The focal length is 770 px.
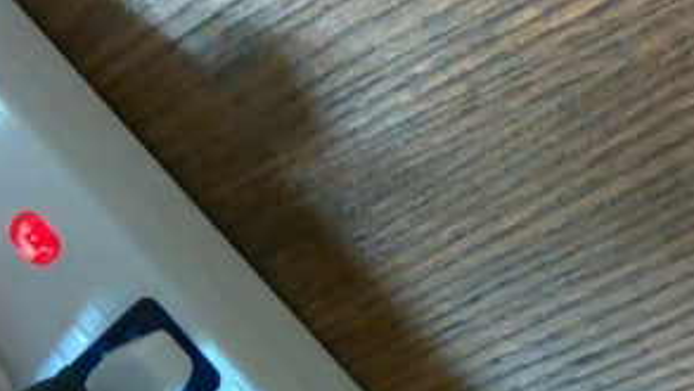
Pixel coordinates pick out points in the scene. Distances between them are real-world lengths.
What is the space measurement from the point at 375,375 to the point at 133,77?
57mm

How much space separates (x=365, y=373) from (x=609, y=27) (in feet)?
0.202

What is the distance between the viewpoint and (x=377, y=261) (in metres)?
0.112

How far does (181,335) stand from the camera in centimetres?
10.4

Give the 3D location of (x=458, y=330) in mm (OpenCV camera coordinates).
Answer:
(16, 19, 110)

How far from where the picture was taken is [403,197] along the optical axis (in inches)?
4.23

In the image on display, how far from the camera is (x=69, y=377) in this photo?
100 millimetres

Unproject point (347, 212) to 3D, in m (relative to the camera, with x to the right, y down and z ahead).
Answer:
(0.000, 0.002, 0.112)

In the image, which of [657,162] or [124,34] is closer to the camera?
[657,162]

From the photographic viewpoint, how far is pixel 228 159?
11.7 cm

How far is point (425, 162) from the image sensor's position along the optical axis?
0.343 feet

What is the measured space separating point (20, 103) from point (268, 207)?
0.035 metres

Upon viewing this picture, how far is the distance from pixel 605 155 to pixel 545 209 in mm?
11

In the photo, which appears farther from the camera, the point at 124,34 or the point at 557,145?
the point at 124,34

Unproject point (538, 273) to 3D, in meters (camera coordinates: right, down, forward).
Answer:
(0.026, 0.011, 0.102)

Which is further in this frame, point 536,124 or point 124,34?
point 124,34

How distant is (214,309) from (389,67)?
1.55 inches

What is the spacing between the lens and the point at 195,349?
104 mm

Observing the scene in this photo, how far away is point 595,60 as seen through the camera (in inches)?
3.62

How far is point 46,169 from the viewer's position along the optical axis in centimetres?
10.6
